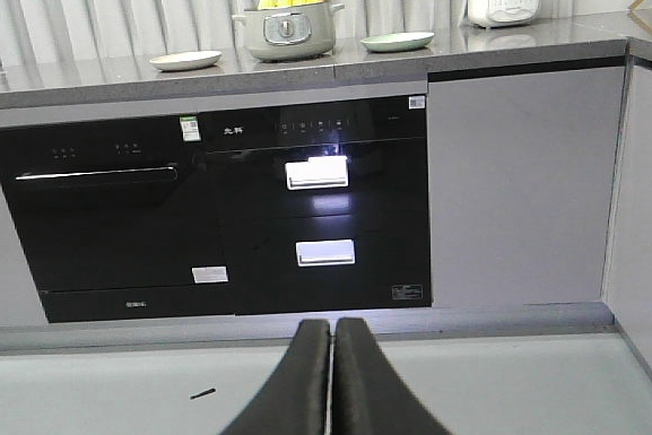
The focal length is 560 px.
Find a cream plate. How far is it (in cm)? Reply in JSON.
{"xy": [193, 59], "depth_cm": 157.9}
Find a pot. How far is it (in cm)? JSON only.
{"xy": [296, 31], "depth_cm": 141.7}
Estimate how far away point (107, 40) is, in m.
1.995
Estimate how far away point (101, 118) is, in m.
1.452
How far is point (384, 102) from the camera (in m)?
1.387
